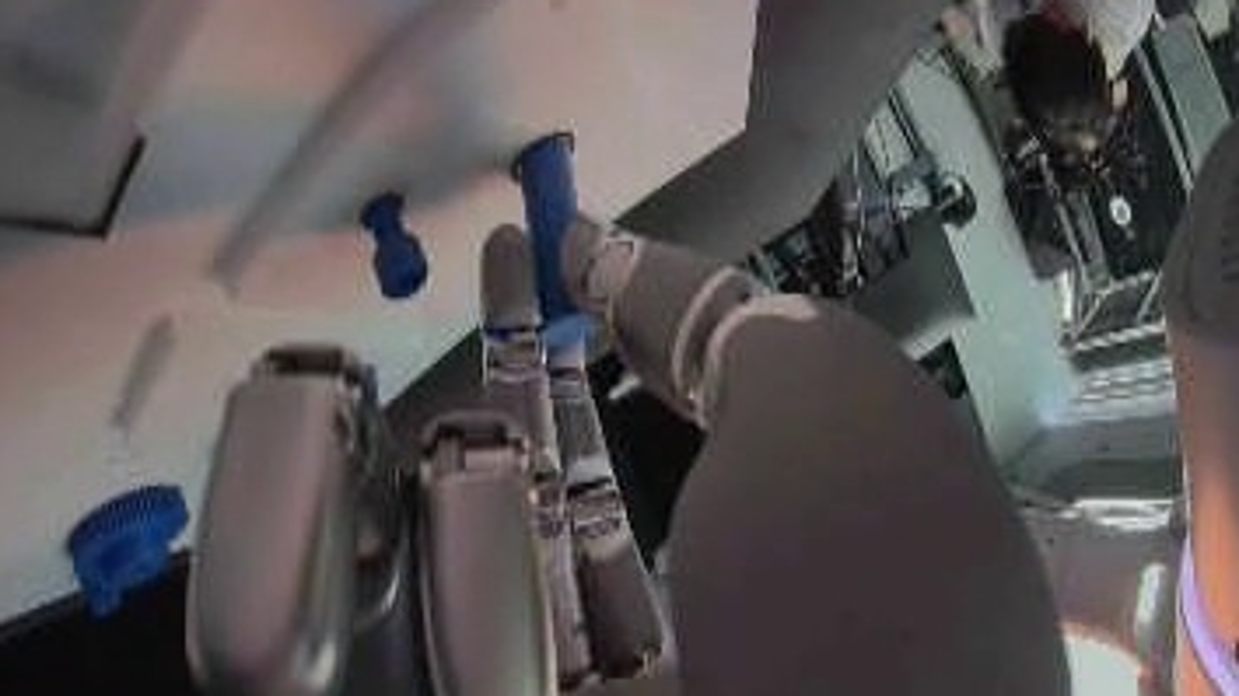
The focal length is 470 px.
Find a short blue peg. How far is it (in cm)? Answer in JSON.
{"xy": [393, 243], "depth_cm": 10.1}
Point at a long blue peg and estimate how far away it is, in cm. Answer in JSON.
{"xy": [547, 222], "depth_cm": 12.5}
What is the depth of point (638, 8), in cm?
11.0
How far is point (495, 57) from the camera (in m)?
0.093
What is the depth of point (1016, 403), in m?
2.711
